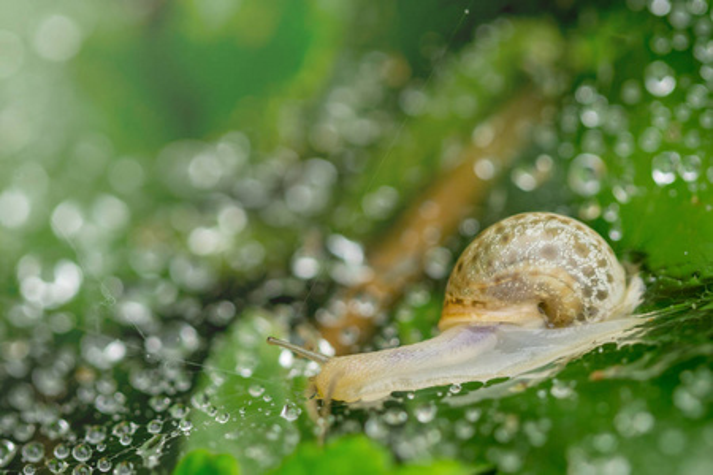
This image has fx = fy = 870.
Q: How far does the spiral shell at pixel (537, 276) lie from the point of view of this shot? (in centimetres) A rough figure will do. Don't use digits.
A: six centimetres
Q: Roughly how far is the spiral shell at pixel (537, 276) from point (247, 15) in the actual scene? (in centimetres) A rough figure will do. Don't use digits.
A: three centimetres
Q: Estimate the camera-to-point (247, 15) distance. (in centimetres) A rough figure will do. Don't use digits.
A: seven centimetres
